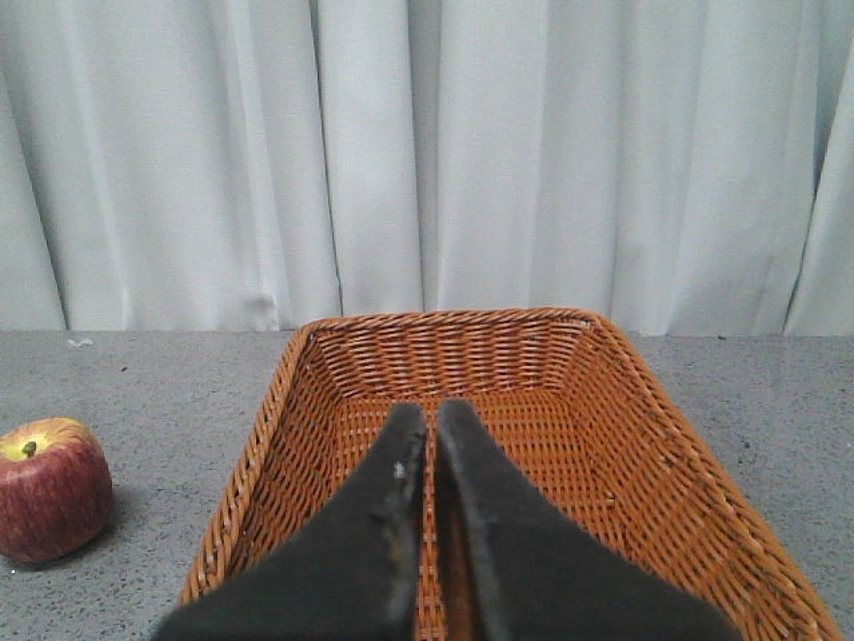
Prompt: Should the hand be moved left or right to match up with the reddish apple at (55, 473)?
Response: left

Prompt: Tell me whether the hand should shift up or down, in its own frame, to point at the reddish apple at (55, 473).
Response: down

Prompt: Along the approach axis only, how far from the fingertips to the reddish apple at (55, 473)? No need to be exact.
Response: 20 cm

